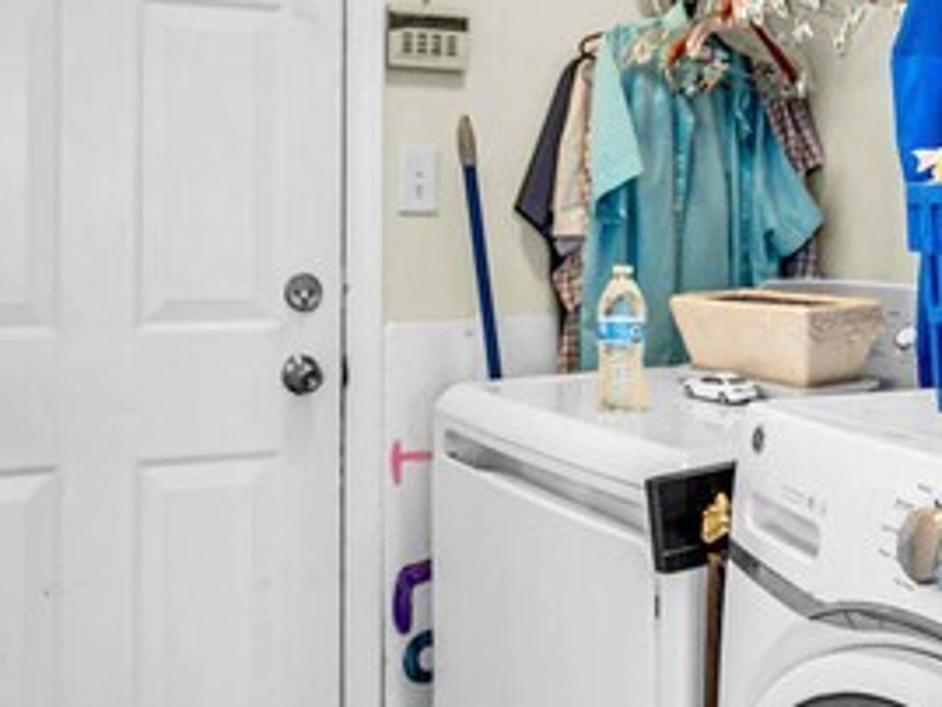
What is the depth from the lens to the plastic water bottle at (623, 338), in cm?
168.8
